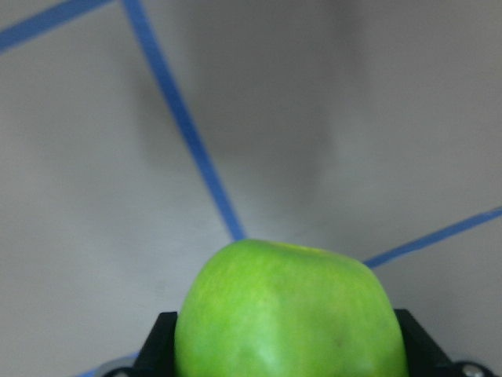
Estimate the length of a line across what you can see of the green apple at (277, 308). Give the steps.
Physical span ≈ 8.3 cm
Endpoints: (181, 308), (391, 308)
Span in pixels = 391 - 181 = 210 px
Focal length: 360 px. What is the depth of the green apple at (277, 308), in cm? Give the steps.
Depth = focal length * physical span / span in pixels = 360 * 8.3 / 210 = 14.2 cm
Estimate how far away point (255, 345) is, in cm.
12.9
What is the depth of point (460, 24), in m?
0.227
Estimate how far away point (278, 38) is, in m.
0.218
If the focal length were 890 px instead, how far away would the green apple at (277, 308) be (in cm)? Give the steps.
Depth = focal length * physical span / span in pixels = 890 * 8.3 / 210 = 35.2 cm
